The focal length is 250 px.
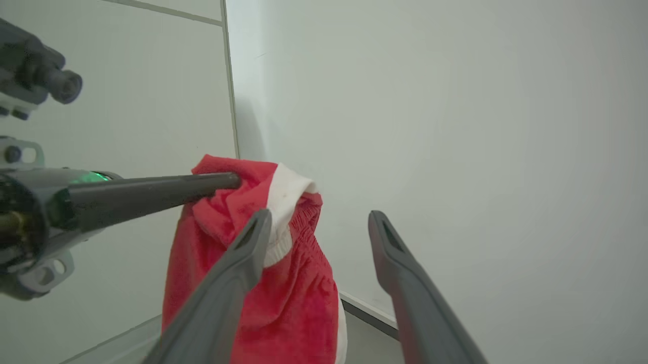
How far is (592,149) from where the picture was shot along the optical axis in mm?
366

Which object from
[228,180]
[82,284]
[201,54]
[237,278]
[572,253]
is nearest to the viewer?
[237,278]

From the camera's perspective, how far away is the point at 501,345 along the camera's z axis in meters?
0.539

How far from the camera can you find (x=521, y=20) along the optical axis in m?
0.382

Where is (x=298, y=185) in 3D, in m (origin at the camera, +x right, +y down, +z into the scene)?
(-0.015, -0.010, 0.150)

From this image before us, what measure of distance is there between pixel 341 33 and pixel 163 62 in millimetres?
426

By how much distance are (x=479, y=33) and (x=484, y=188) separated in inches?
11.28

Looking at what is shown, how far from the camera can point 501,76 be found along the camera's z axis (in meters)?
0.423

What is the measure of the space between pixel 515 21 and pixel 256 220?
547mm

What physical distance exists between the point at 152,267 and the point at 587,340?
37.08 inches

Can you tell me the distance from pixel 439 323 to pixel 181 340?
0.200 feet

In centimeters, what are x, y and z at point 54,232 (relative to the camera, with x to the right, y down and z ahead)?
(-13.0, 1.5, 11.3)

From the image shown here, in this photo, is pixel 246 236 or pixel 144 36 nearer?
pixel 246 236

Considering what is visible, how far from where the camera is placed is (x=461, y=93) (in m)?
0.473

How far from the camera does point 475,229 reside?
20.47 inches

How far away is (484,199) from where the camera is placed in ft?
1.620

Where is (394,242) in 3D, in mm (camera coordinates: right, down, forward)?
(26, 15, 88)

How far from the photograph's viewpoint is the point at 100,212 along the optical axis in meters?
0.119

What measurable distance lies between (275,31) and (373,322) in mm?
980

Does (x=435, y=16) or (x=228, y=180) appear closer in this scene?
(x=228, y=180)

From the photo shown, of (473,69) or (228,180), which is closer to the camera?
(228,180)

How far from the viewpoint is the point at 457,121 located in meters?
0.491

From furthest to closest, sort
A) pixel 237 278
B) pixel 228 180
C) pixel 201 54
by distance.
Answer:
pixel 201 54 → pixel 228 180 → pixel 237 278
